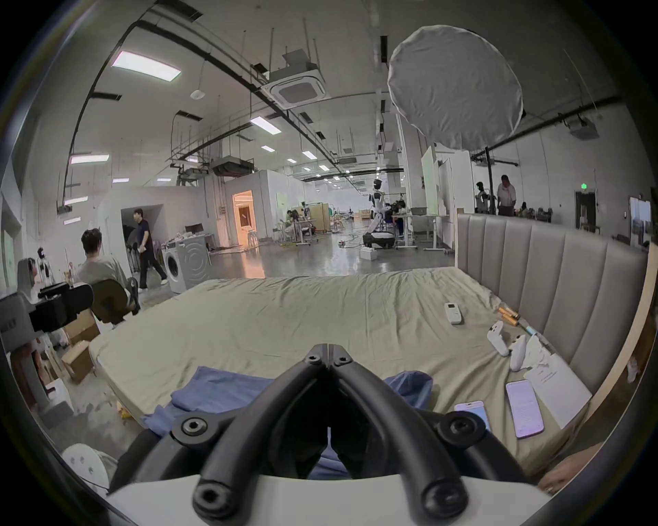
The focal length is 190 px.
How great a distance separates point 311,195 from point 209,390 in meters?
8.151

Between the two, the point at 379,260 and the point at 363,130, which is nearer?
the point at 379,260

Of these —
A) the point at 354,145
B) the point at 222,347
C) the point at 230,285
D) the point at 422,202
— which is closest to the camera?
the point at 222,347

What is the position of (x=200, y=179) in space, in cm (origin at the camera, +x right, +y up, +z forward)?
(-558.3, 362.4, 673.0)

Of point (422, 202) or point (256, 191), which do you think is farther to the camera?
point (256, 191)

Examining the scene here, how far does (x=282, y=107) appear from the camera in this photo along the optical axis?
302.7 centimetres

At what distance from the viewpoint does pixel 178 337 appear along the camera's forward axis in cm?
63.0

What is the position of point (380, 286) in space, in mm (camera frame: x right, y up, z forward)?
(272, -120, 997)

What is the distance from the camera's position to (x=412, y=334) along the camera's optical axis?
0.575 meters

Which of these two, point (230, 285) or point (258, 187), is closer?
point (230, 285)

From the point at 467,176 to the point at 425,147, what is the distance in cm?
391.2

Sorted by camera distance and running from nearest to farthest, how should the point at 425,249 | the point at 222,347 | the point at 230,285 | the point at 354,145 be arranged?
the point at 222,347 → the point at 230,285 → the point at 425,249 → the point at 354,145

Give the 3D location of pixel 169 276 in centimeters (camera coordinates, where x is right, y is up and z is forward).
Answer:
(-261.1, -22.2, 248.0)

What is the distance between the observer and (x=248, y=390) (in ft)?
1.298

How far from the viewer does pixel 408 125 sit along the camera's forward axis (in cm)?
490.7

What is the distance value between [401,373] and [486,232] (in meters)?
0.773

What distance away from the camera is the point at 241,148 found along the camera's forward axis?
21.708 feet

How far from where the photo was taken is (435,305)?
713 mm

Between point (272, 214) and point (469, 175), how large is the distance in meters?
6.632

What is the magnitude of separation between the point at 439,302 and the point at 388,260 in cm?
263.0

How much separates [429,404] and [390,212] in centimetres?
440.4

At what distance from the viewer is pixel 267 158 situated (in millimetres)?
7412

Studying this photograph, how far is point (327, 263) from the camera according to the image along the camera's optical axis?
3.607m
